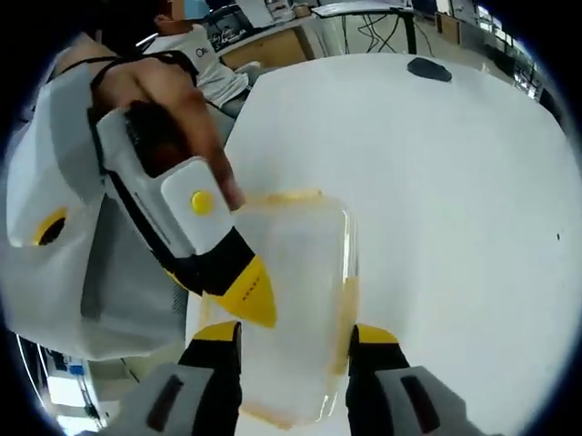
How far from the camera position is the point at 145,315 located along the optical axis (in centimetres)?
20.0

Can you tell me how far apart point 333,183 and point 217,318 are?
0.219 metres

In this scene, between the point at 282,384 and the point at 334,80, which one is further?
the point at 334,80

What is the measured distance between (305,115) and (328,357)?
1.102 feet

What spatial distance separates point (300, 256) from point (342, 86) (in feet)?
1.040

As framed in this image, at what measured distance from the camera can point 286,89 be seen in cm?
32.7

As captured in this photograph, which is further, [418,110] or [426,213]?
[418,110]

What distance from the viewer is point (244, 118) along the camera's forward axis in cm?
33.8

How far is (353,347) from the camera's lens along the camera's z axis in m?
0.079

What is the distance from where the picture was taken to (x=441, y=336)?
0.121m

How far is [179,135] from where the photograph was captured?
0.226ft

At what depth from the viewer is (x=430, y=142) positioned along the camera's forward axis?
7.23 inches

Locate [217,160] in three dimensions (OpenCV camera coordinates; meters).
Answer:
(-0.035, -0.033, 0.081)

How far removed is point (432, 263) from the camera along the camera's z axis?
5.86 inches

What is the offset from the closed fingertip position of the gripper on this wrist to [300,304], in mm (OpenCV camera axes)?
(-3, 19, 57)

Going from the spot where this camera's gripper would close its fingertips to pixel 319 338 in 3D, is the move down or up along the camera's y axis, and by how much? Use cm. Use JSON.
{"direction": "down", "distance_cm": 5.0}

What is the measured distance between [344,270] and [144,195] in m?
0.171

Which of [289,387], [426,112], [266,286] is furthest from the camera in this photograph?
[426,112]

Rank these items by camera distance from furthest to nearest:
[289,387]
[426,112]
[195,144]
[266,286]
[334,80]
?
[334,80]
[426,112]
[289,387]
[266,286]
[195,144]

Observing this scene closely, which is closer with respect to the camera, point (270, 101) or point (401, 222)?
point (401, 222)

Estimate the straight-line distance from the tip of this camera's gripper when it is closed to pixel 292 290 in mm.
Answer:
67

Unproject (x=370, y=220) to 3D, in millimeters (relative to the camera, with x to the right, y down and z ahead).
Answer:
(81, -11, 187)

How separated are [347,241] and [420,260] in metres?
0.079

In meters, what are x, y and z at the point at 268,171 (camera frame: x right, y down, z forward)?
(-0.032, -0.084, 0.258)

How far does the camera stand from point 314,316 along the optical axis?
0.578ft

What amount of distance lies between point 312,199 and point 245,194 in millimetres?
98

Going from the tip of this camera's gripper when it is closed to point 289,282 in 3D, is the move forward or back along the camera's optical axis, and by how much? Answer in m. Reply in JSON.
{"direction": "forward", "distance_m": 0.069}
